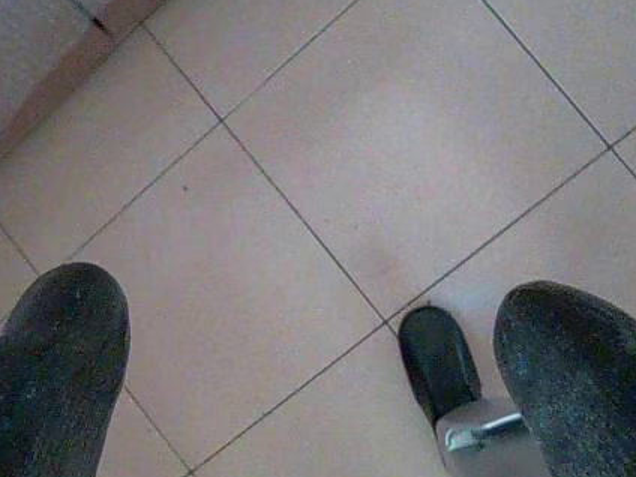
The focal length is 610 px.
**I need the actual distance from point x=497, y=134 to point x=168, y=447, not the on-screen one. Round it. Tell me briefly.**
approx 0.52 m

**Tell me the distance from the viewpoint to point x=497, y=134. Round it. Tell me briefly.**
It's about 0.67 m away.

**I want to know how far point x=486, y=188 is from the camera. Round it. Tell me briefly.**
Depth: 0.67 m.

**I want to know how far point x=414, y=240 is from the camera. Round it. Tell me briefly.**
It's roughly 0.68 m from the lens.

**Please determine whether point x=521, y=296 is closer to the camera than point x=168, y=447.**
Yes

